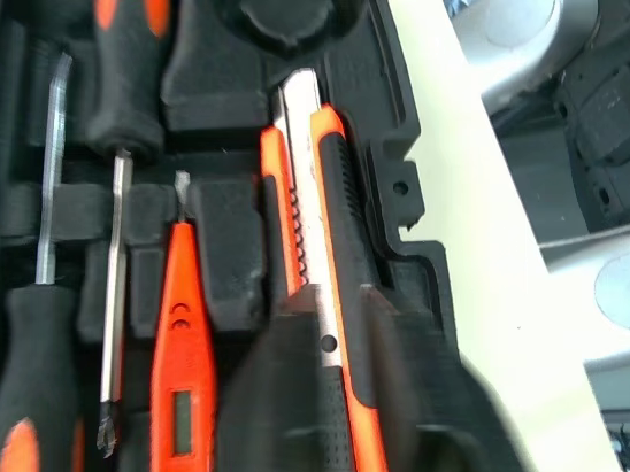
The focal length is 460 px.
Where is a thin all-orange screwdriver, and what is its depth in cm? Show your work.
Position in the image: (177, 368)
Edges: (153, 361), (215, 361)
Size in the image = 215 − 153 = 62 px
Real size ≈ 1.6 cm
Depth = focal length × real size ÷ size in the image = 460 × 1.6 ÷ 62 = 11.9 cm
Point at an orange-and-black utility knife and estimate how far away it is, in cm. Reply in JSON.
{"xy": [324, 287], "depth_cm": 11.9}
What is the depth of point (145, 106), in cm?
14.7
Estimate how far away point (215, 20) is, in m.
0.156
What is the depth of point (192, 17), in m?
0.155
